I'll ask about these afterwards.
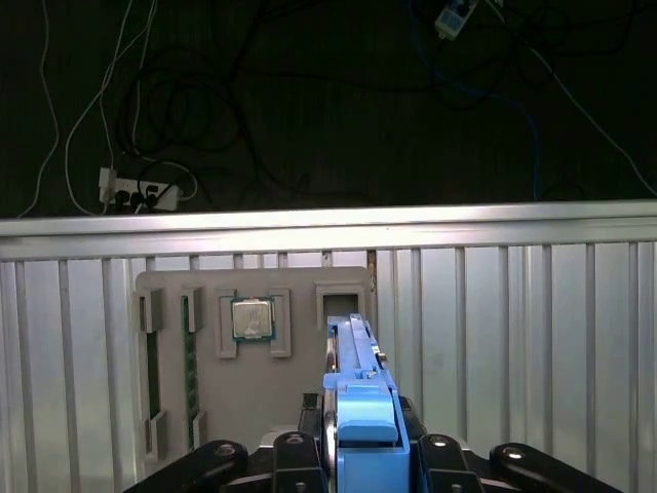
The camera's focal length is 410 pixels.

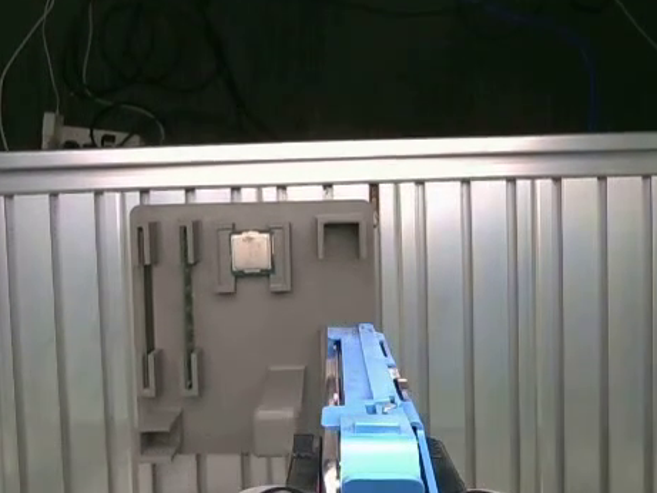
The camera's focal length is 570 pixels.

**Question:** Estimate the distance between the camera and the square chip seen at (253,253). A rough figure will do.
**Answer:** 471 mm.

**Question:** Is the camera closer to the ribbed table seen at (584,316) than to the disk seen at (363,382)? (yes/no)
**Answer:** No.

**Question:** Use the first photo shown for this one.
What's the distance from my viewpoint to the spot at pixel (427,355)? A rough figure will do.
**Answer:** 369 mm.

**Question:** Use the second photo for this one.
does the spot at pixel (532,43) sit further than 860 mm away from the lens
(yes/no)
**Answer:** Yes.

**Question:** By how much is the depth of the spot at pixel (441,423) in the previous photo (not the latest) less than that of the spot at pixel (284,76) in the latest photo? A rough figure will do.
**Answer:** 921 mm.

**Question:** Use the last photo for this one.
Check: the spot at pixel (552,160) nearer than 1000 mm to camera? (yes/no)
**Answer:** Yes.

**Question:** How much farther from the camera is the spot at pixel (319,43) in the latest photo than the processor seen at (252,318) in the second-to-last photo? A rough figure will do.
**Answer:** 942 mm.

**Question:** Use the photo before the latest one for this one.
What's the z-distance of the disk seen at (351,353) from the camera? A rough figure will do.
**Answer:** 172 mm.

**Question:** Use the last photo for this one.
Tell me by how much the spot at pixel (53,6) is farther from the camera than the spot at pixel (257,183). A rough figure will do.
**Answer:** 813 mm.

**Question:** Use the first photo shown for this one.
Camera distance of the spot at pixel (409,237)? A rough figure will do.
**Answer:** 365 mm.

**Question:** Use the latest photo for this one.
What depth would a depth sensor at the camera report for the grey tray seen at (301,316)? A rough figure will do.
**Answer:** 485 mm.

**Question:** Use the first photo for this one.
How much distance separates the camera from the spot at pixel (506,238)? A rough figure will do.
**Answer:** 365 mm.

